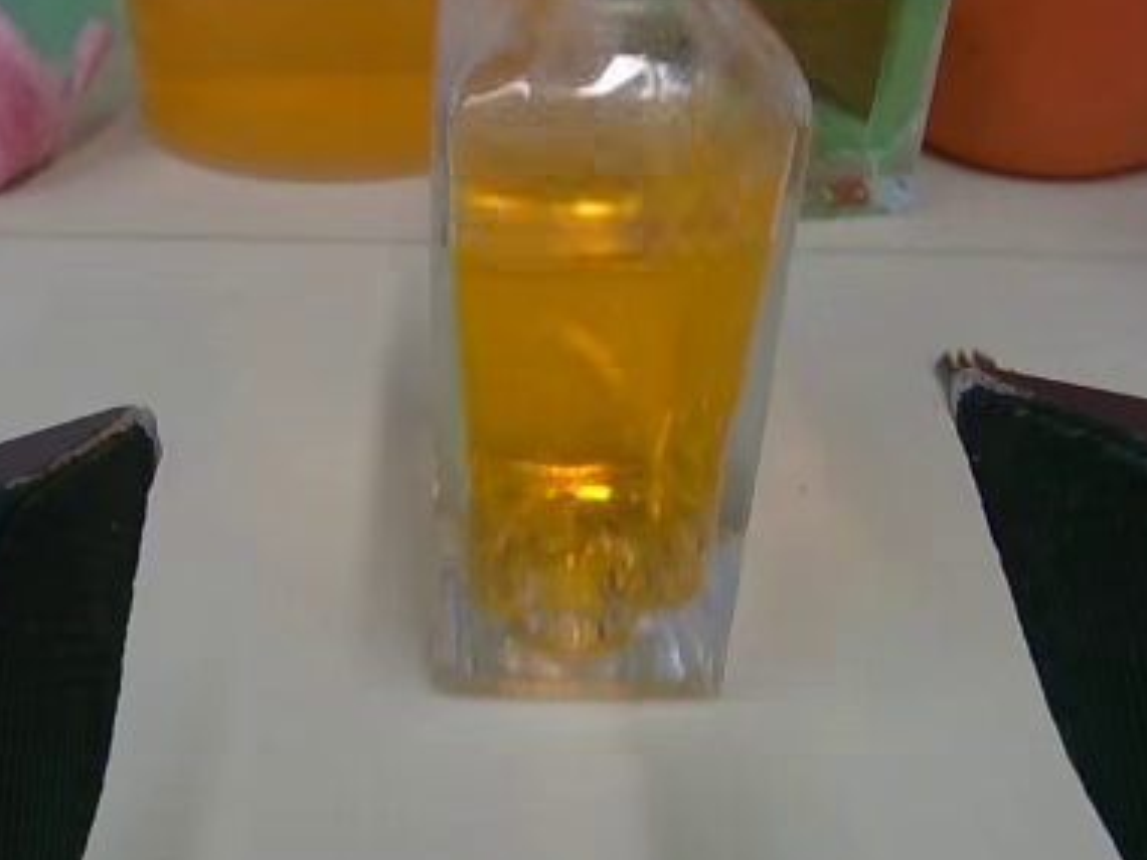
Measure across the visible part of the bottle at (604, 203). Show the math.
Actual size ≈ 5.6 cm
Endpoints: (432, 199), (797, 208)
Size in the image = √((797 − 432)² + (208 − 199)²) = 365 px
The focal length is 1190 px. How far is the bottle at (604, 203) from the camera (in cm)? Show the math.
Distance from the camera = focal length × actual size / size in the image = 1190 × 5.6 / 365 = 18.3 cm
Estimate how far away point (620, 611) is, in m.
0.21
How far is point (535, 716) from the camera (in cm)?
20.6
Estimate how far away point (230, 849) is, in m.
0.18
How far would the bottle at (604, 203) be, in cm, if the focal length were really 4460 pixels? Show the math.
Distance from the camera = focal length × actual size / size in the image = 4460 × 5.6 / 365 = 68.4 cm
